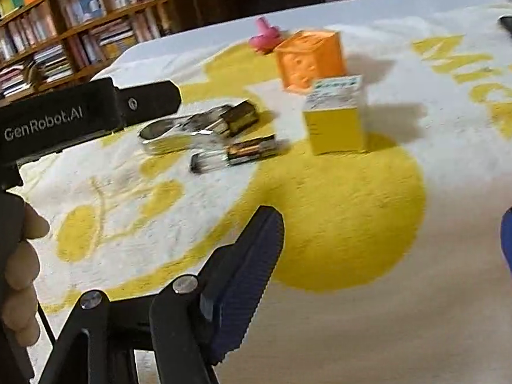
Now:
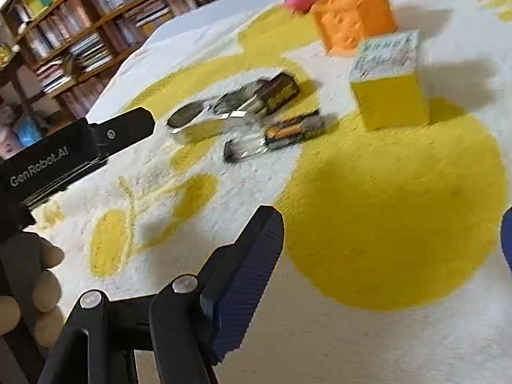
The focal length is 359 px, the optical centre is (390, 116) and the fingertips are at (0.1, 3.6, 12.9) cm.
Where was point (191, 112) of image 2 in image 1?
[161, 128]
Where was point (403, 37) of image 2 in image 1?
[350, 79]
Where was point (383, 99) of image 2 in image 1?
[329, 128]
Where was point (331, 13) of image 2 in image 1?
[291, 55]
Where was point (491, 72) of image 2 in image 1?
[422, 114]
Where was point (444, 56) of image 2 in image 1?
[383, 99]
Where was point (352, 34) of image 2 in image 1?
[307, 75]
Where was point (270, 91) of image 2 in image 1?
[233, 116]
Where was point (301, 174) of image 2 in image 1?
[256, 186]
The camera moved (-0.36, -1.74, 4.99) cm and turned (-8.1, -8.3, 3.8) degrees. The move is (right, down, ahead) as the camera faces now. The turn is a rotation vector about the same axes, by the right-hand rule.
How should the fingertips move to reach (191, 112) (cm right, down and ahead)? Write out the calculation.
In image 1: (161, 128)
Lens distortion: too large to triangulate
Depth by eye ~ 30.8 cm
Right of the camera ~ -19.2 cm
Down from the camera ~ -0.3 cm
Offset = (right, down, depth) - fingertips = (-19.2, -0.3, 30.8) - (0.1, 3.6, 12.9) = (-19.3, -3.9, 17.9) cm
If I closed now, would that point be between the fingertips? no
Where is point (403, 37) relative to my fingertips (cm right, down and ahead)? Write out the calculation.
In image 1: (350, 79)
Lens distortion: small
Corrected for the turn = (350, 79) rotated by (8.1, 8.3, -3.8) degrees = (398, 28)
Shift in y = 28 - 37 = -9 px, too small to triangulate
Depth by eye ~ 24.4 cm
Right of the camera = (x - centre x) * depth / focal length = (403 - 390) * 24.4 / 359 = 0.9 cm
Down from the camera = (y - centre y) * depth / focal length = (37 - 116) * 24.4 / 359 = -5.4 cm
Offset = (right, down, depth) - fingertips = (0.9, -5.4, 24.4) - (0.1, 3.6, 12.9) = (0.8, -9.0, 11.5) cm
If I closed now, would that point be between the fingertips? no
